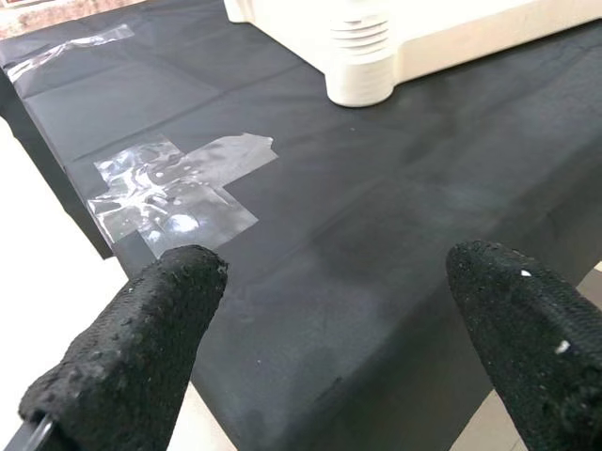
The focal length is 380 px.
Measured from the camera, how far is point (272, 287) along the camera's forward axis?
19.2 cm

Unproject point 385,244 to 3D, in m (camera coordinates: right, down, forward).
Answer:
(0.043, 0.010, 0.202)

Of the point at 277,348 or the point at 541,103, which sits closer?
the point at 277,348

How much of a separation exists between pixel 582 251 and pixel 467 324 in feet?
0.671

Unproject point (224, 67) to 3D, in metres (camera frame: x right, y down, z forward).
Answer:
(-0.089, -0.178, 0.425)

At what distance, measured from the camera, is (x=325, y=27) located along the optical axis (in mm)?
294

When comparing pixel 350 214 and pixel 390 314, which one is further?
pixel 350 214

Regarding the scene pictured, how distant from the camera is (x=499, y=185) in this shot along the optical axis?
223 mm

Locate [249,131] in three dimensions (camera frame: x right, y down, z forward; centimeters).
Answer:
(-4.4, -7.8, 31.2)

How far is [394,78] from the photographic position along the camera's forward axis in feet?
1.023

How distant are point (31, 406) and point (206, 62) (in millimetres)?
455

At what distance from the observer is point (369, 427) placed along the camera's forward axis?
0.530 feet

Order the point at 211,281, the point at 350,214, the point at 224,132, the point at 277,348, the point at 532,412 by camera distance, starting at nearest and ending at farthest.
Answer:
1. the point at 532,412
2. the point at 211,281
3. the point at 277,348
4. the point at 350,214
5. the point at 224,132

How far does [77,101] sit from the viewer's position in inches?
16.21

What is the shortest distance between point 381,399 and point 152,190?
0.201 m

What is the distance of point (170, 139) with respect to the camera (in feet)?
1.049

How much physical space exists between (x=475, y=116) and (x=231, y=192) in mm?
184

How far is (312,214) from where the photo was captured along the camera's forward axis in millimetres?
227

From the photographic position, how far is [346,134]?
11.20 inches

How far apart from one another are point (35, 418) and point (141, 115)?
359mm

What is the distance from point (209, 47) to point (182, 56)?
0.038 meters

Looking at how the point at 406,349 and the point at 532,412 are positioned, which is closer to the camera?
the point at 532,412

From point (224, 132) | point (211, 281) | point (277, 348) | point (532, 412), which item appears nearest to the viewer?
point (532, 412)
